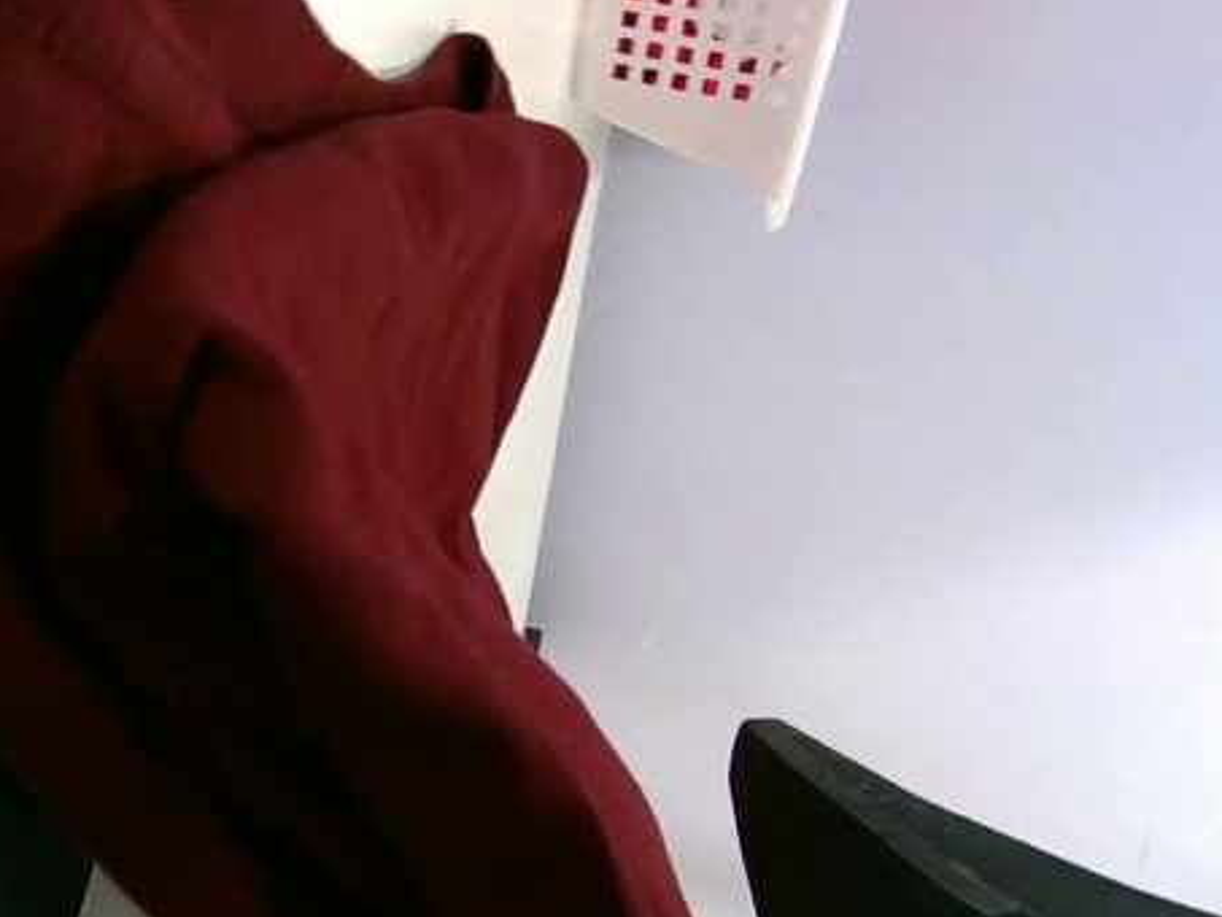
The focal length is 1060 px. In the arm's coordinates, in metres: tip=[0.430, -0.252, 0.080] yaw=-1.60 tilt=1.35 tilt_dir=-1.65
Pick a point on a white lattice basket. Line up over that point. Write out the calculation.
White lattice basket: pixel (705, 52)
Going straight down, the gripper lands at: (96, 670)
Error right in the image ≈ 0.380 m
Error up in the image ≈ -0.078 m (measured in the arm's xy plane; from this camera angle, the point appears above the landing spot)
Image right, in the arm's axes = (cos(yaw), sin(yaw)) = (cos(-1.60), sin(-1.60)) = (-0.029, -1.000)
Image up, in the arm's axes = (-sin(yaw), cos(yaw)) = (1.000, -0.029)
Move = error right * image right + error up * image up = 0.380 * (-0.029, -1.000) + (-0.078) * (1.000, -0.029) = (-0.089, -0.378) m
New position = tip + move = (0.430, -0.252) + (-0.089, -0.378) = (0.341, -0.630) m
Length of the move = sqrt((-0.089)^2 + (-0.378)^2) = 0.388 m
Lined up before the move (within 0.02 m)? 0.388 >= 0.02, so no
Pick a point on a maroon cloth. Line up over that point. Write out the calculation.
Maroon cloth: pixel (179, 300)
Going straight down, the gripper lands at: (96, 670)
Error right in the image ≈ 0.004 m
Error up in the image ≈ 0.067 m
Image right, in the arm's axes = (cos(yaw), sin(yaw)) = (cos(-1.60), sin(-1.60)) = (-0.029, -1.000)
Image up, in the arm's axes = (-sin(yaw), cos(yaw)) = (1.000, -0.029)
Move = error right * image right + error up * image up = 0.004 * (-0.029, -1.000) + 0.067 * (1.000, -0.029) = (0.067, -0.006) m
New position = tip + move = (0.430, -0.252) + (0.067, -0.006) = (0.497, -0.258) m
Length of the move = sqrt(0.067^2 + (-0.006)^2) = 0.067 m
Lined up before the move (within 0.02 m)? 0.067 >= 0.02, so no
